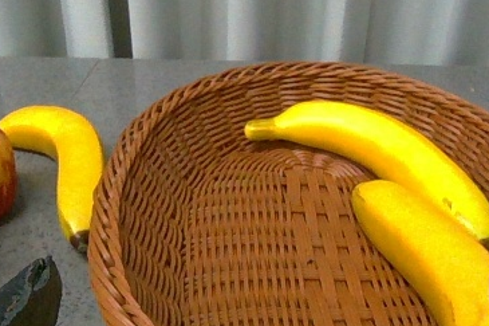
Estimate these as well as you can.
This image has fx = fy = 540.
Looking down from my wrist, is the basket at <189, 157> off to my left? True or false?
True
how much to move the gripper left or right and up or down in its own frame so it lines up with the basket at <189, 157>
Left 29 mm / down 130 mm
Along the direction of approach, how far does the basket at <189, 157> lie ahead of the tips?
Approximately 257 mm
